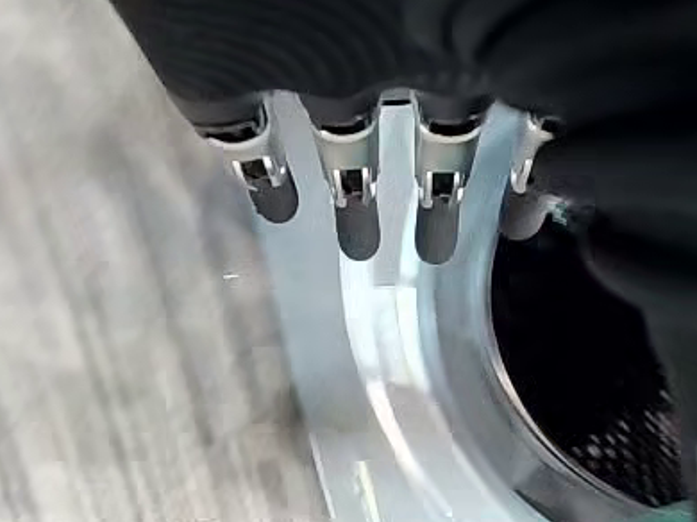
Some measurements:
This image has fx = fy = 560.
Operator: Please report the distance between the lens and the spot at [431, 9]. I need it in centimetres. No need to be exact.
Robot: I'd say 7 centimetres.
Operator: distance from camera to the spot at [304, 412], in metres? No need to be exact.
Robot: It's roughly 0.66 metres from the lens.
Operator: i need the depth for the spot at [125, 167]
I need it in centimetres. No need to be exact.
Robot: The spot at [125, 167] sits about 61 centimetres away.
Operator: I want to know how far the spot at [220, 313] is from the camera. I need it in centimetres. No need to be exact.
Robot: Close to 66 centimetres.
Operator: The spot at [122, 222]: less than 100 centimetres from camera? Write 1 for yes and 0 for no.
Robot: 1
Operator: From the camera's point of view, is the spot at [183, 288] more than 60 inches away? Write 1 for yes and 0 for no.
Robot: 0
